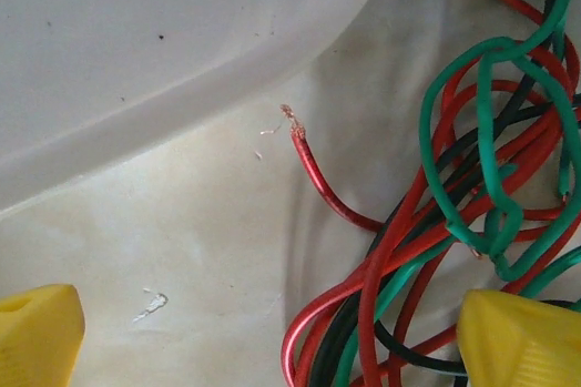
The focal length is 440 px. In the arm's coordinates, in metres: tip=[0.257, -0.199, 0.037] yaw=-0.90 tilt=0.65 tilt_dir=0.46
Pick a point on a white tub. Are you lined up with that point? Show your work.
White tub: pixel (87, 27)
Where the gripper would land, going straight down: (255, 294)
Gap right in the image ≈ -0.049 m
Gap up in the image ≈ 0.073 m
Image right, in the arm's axes = (cos(yaw), sin(yaw)) = (cos(-0.90), sin(-0.90)) = (0.622, -0.783)
Image up, in the arm's axes = (-sin(yaw), cos(yaw)) = (0.783, 0.622)
Move = gap right * image right + gap up * image up = -0.049 * (0.622, -0.783) + 0.073 * (0.783, 0.622) = (0.027, 0.084) m
Goal = tip + move = (0.257, -0.199) + (0.027, 0.084) = (0.284, -0.115) m
Length of the move = sqrt(0.027^2 + 0.084^2) = 0.088 m
Lined up (within 0.02 m)? 0.088 >= 0.02, so no
